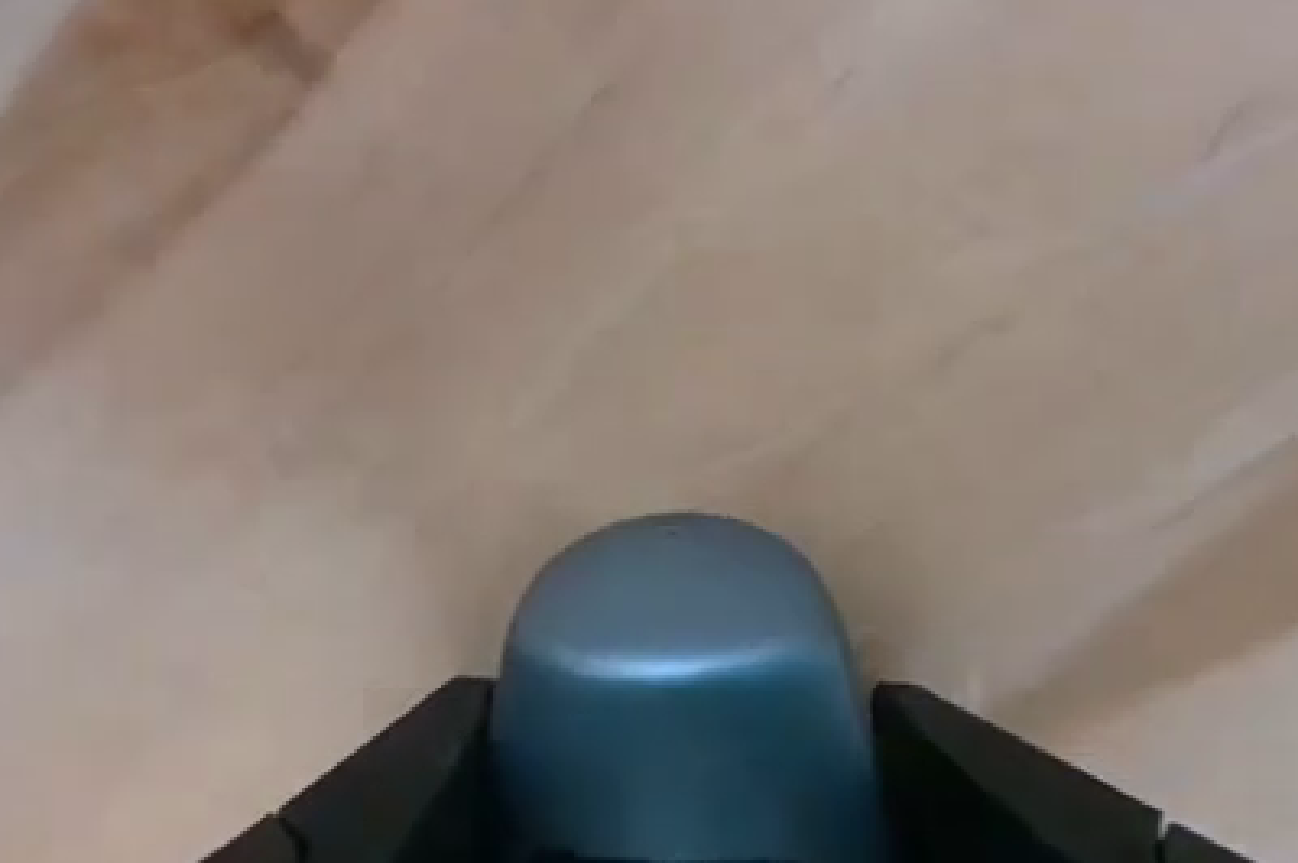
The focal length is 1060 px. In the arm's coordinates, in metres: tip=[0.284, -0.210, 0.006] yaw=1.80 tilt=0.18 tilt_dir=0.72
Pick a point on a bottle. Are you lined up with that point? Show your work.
Bottle: at (676, 809)
Where the gripper would land: (674, 737)
Gap right in the image ≈ -0.005 m
Gap up in the image ≈ 0.014 m, ignoring height (the point only appears below the landing spot because of the viewpoint)
Image right, in the arm's axes = (cos(yaw), sin(yaw)) = (cos(1.80), sin(1.80)) = (-0.227, 0.974)
Image up, in the arm's axes = (-sin(yaw), cos(yaw)) = (-0.974, -0.227)
Move = gap right * image right + gap up * image up = -0.005 * (-0.227, 0.974) + 0.014 * (-0.974, -0.227) = (-0.013, -0.008) m
New position = tip + move = (0.284, -0.210) + (-0.013, -0.008) = (0.271, -0.218) m
Distance to move = sqrt((-0.013)^2 + (-0.008)^2) = 0.015 m
Lined up (within 0.02 m)? 0.015 < 0.02, so yes
